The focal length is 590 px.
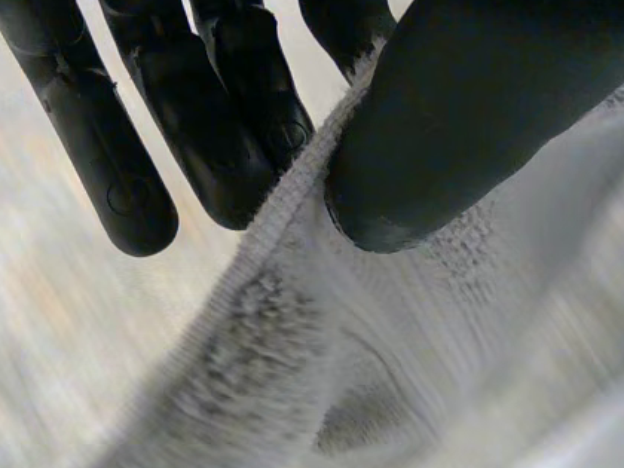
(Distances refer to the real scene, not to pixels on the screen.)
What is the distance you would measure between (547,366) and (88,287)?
1.502 feet

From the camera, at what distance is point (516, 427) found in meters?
0.59

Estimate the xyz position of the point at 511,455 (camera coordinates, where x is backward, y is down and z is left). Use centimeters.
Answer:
(-58.7, 22.4, -20.2)

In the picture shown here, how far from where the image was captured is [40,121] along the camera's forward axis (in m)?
0.53

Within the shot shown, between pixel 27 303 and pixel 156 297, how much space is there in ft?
0.38

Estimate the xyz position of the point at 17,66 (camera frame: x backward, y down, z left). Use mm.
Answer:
(-522, -152, 267)

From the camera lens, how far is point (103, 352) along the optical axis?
20.99 inches

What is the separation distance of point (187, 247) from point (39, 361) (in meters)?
0.17

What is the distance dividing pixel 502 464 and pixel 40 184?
52.2 cm

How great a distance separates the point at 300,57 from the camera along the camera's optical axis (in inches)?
22.36

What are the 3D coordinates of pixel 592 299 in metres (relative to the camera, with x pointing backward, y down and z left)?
(-0.603, 0.068, -0.290)

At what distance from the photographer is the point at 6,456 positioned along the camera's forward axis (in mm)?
521

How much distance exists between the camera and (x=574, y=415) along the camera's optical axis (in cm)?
59.7

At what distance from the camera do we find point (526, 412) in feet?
1.94

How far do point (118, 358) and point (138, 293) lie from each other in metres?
0.06

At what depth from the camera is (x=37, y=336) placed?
0.53 m

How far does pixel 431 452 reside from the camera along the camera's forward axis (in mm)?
576
